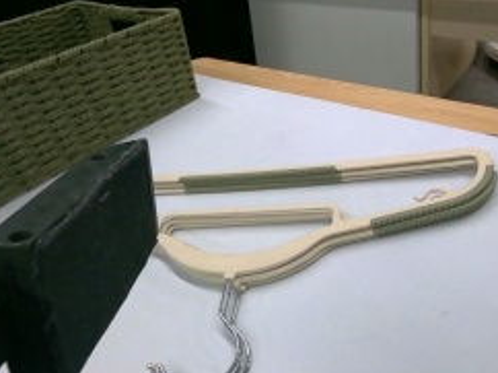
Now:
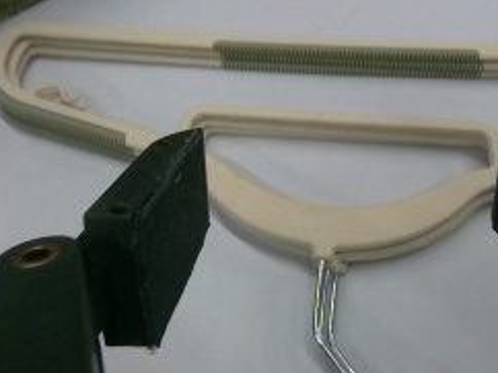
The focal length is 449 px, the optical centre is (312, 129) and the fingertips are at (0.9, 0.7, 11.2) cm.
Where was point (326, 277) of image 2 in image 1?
[231, 290]
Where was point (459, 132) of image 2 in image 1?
[318, 210]
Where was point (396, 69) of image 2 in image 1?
[289, 182]
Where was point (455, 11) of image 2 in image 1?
[332, 146]
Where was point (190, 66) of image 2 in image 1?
[166, 194]
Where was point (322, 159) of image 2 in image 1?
[237, 233]
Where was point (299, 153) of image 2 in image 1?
[225, 232]
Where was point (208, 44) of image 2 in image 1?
[176, 179]
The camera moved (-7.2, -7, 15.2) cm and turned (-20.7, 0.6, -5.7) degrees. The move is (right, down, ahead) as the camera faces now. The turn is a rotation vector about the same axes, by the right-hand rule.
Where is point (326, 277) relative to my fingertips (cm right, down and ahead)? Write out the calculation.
Same point in image 1: (231, 290)
Lens distortion: small
Without the rotation = (231, 290) rotated by (20.7, -0.6, 5.7) degrees = (224, 113)
Parallax in y = 113 - 277 = -164 px
Pixels from centre = 113 - 129 = -16 px
Depth = (focal length * move down - pixels from centre * move ahead) / parallax = (449 * (-7) - (-16) * 15.2) / (-164) = (-3143 - (-243.2)) / (-164) = -2899.8 / (-164) = 17.7 cm
Right of the camera = (x - centre x) * depth / focal length = (326 - 312) * 17.7 / 449 = 0.6 cm
Down from the camera = (y - centre y) * depth / focal length = (277 - 129) * 17.7 / 449 = 5.8 cm
Offset = (right, down, depth) - fingertips = (0.6, 5.8, 17.7) - (0.9, 0.7, 11.2) = (-0.3, 5.1, 6.5) cm
Would the fingertips close on that exact spot? no
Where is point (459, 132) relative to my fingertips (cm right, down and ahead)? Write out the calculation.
Same point in image 1: (318, 210)
Lens distortion: small
Without the rotation = (318, 210) rotated by (20.7, -0.6, 5.7) degrees = (313, 46)
Parallax in x = 313 - 459 = -146 px
Pixels from centre = 313 - 312 = 1 px
Depth = (focal length * move right - pixels from centre * move ahead) / parallax = (449 * (-7.2) - 1 * 15.2) / (-146) = (-3232.8 - 15.2) / (-146) = -3248 / (-146) = 22.2 cm
Right of the camera = (x - centre x) * depth / focal length = (459 - 312) * 22.2 / 449 = 7.3 cm
Down from the camera = (y - centre y) * depth / focal length = (132 - 129) * 22.2 / 449 = 0.1 cm
Offset = (right, down, depth) - fingertips = (7.3, 0.1, 22.2) - (0.9, 0.7, 11.2) = (6.4, -0.6, 11.0) cm
Would the fingertips close on that exact spot? no
